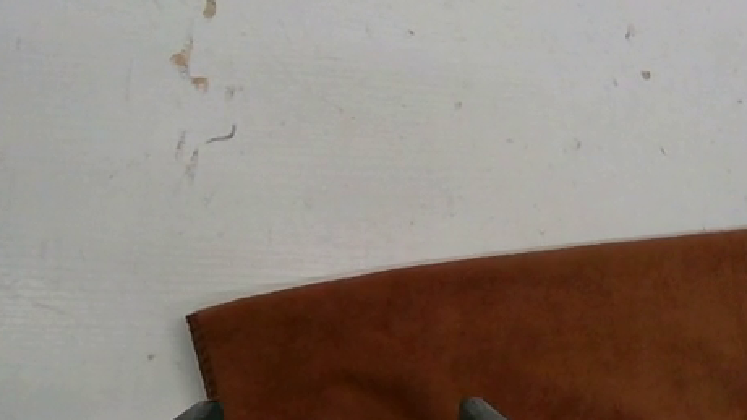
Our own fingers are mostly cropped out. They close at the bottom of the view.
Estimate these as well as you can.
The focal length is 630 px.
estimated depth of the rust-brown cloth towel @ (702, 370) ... 36.2 cm
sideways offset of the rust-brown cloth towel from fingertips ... 19.7 cm to the right
